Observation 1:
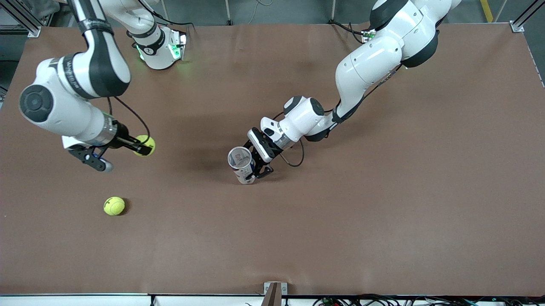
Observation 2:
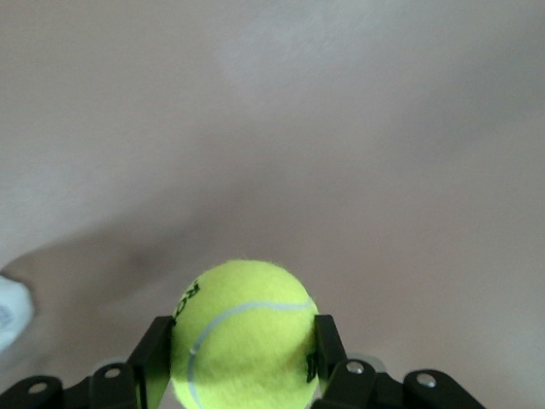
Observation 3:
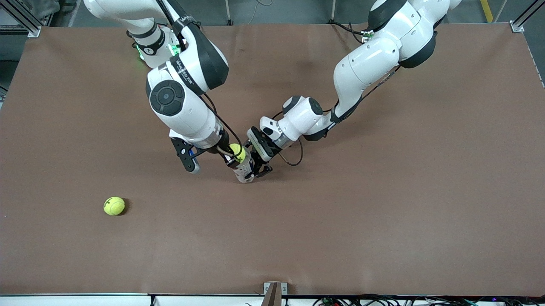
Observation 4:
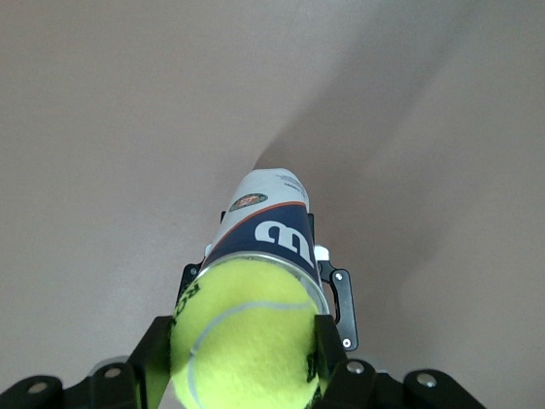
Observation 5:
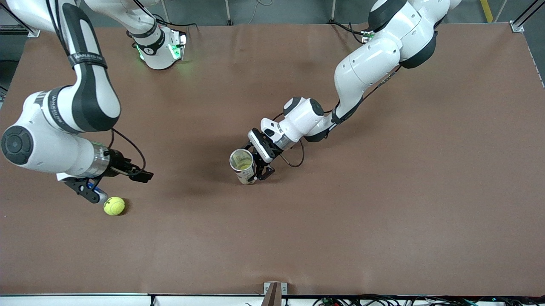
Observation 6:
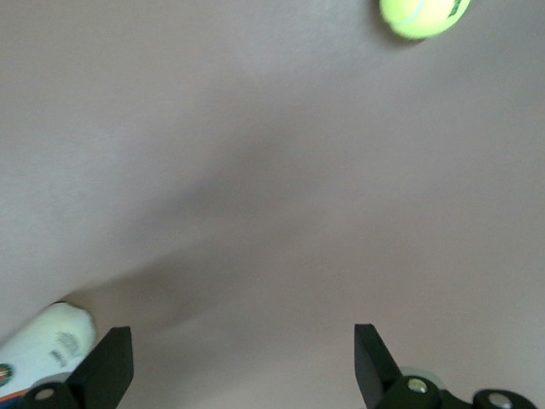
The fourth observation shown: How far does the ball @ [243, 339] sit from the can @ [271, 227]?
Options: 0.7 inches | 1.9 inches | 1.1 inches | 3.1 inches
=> 3.1 inches
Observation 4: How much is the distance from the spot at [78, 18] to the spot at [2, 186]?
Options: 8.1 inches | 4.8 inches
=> 8.1 inches
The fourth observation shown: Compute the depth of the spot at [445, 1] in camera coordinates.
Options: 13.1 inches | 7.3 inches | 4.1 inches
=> 13.1 inches
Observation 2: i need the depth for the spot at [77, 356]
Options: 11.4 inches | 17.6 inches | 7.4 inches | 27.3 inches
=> 17.6 inches
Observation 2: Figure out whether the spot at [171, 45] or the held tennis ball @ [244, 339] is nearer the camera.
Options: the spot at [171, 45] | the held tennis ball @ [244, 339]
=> the held tennis ball @ [244, 339]
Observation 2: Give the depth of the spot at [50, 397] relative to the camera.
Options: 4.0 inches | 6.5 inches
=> 4.0 inches
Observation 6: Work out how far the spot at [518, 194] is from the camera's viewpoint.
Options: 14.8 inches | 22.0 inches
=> 14.8 inches
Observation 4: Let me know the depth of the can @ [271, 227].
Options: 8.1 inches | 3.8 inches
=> 8.1 inches
